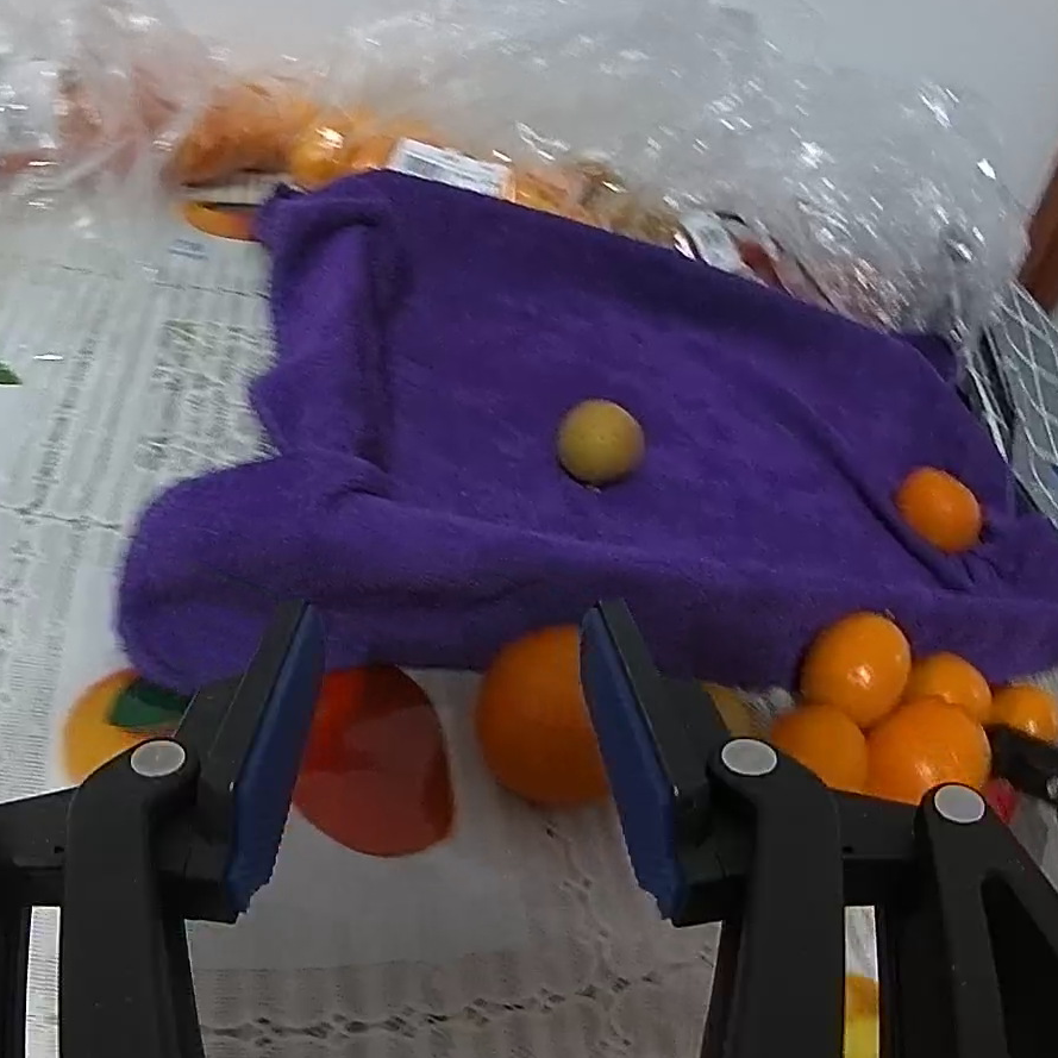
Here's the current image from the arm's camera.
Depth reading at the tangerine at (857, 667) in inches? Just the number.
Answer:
6.6
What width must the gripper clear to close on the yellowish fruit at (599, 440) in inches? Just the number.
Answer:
1.1
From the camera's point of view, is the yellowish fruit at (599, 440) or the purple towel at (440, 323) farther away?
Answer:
purple towel
